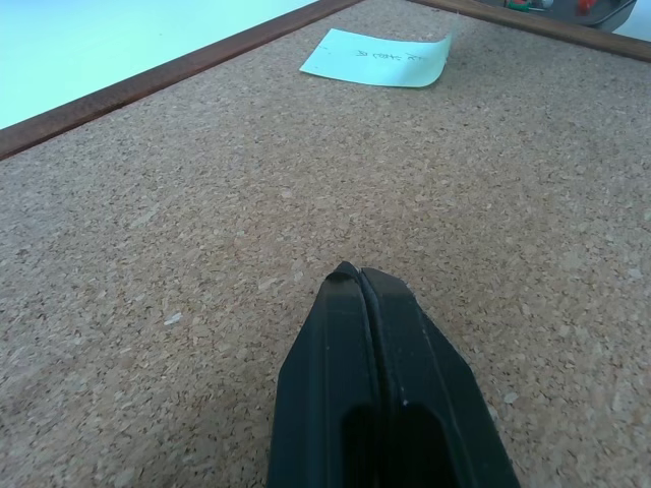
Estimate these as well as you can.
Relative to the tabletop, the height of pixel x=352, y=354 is 2.6 centimetres.
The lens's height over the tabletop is 8.9 centimetres.
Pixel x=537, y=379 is 0.0 centimetres above the tabletop.
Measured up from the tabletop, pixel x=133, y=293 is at 0.0 centimetres.
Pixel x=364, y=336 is 2.4 centimetres above the tabletop.
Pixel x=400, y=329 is 2.4 centimetres above the tabletop.
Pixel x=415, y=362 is 2.7 centimetres above the tabletop.
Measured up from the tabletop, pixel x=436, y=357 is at 2.5 centimetres.
